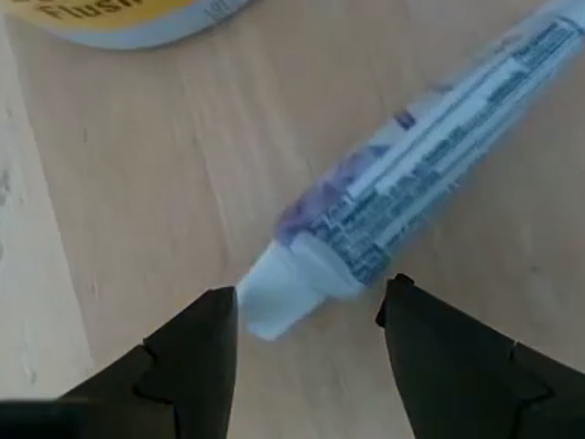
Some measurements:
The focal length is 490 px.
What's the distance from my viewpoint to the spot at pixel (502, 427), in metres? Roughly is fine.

0.06

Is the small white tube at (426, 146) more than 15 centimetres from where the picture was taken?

no

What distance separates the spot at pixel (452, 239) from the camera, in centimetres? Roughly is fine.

11

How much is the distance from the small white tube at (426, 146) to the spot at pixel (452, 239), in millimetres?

26

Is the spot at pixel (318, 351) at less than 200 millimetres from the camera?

yes

